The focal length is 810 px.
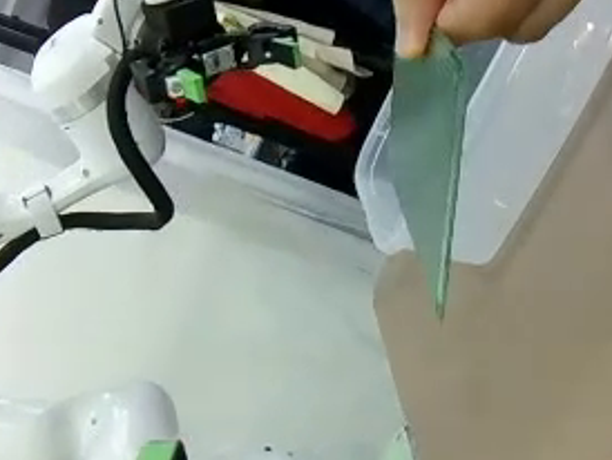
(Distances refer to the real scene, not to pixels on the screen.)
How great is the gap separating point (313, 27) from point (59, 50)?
110.9cm

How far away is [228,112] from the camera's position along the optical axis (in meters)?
2.16

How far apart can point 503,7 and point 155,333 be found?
178.3cm

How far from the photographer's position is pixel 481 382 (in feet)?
2.12

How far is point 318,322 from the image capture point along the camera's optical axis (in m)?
2.01

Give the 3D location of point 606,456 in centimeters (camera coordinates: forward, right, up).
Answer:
(46.6, 18.5, -14.3)

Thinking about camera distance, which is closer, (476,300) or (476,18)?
(476,18)

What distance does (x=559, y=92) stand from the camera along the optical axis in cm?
61.8

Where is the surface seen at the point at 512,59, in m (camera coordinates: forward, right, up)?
(0.594, 0.157, 0.131)

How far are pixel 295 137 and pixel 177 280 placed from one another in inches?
20.51

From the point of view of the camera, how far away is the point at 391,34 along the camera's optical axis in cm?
182.7

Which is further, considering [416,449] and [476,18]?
[416,449]

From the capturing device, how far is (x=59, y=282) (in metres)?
1.91

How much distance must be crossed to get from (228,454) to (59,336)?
117.7 centimetres

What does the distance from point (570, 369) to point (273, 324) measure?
1.49 m

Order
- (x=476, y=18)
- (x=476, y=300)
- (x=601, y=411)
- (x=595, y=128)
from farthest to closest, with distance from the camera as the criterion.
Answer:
(x=476, y=300)
(x=595, y=128)
(x=601, y=411)
(x=476, y=18)

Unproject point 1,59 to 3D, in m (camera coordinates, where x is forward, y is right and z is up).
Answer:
(2.125, -0.862, 0.471)

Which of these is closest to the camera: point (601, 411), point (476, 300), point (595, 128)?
point (601, 411)

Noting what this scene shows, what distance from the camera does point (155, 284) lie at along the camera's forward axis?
76.13 inches

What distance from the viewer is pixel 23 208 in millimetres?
858

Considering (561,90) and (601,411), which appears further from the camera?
(561,90)

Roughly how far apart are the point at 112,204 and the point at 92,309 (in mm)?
1122

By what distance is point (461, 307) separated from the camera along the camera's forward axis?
0.73m
